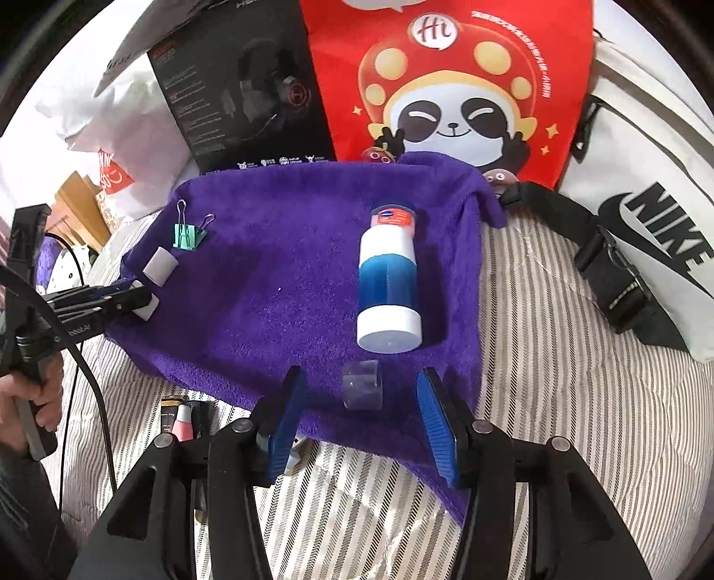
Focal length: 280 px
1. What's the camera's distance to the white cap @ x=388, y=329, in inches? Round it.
5
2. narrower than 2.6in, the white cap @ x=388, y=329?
yes
